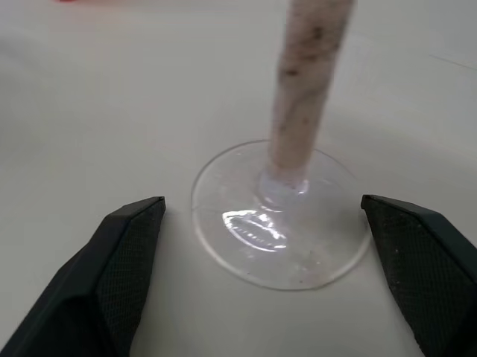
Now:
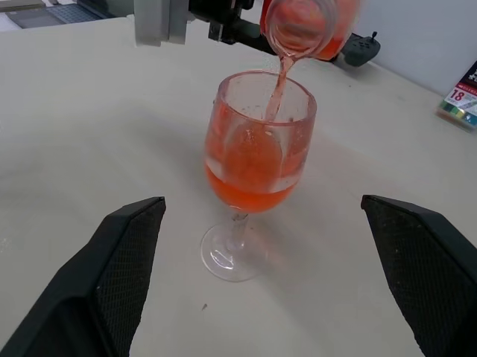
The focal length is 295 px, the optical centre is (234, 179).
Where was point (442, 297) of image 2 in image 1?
on the gripper
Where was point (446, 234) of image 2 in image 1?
on the gripper
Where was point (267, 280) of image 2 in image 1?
hidden
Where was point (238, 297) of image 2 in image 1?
[340, 333]
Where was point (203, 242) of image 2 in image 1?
[198, 201]
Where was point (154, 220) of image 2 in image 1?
on the gripper
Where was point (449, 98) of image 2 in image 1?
out of view
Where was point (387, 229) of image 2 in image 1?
on the gripper
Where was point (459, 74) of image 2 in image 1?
out of view
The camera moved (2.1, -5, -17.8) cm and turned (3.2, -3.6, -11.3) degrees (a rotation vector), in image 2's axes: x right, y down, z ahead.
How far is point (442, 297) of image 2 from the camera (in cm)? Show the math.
Match in image 1: it moves with the camera, so can't triangulate
Estimated depth ≈ 6.5 cm
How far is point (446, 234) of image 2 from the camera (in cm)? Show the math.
Match in image 1: it moves with the camera, so can't triangulate
Estimated depth ≈ 6.9 cm
